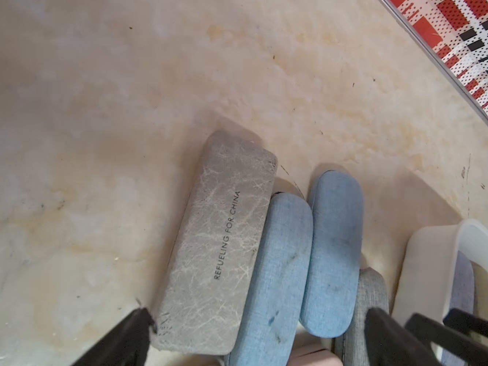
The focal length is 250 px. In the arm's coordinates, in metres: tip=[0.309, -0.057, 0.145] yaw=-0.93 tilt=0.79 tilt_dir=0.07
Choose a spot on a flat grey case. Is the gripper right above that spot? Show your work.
Flat grey case: at (215, 255)
Spot straight below the gripper: (189, 279)
Error right in the image ≈ 0.019 m
Error up in the image ≈ 0.014 m
Image right, in the arm's axes = (cos(yaw), sin(yaw)) = (cos(-0.93), sin(-0.93)) = (0.598, -0.802)
Image up, in the arm's axes = (-sin(yaw), cos(yaw)) = (0.802, 0.598)
Move = error right × image right + error up × image up = 0.019 × (0.598, -0.802) + 0.014 × (0.802, 0.598) = (0.023, -0.007) m
New position = tip + move = (0.309, -0.057) + (0.023, -0.007) = (0.332, -0.064) m
Distance to move = √(0.023² + (-0.007)²) = 0.024 m
Lined up (within 0.02 m)? 0.024 ≥ 0.02, so no
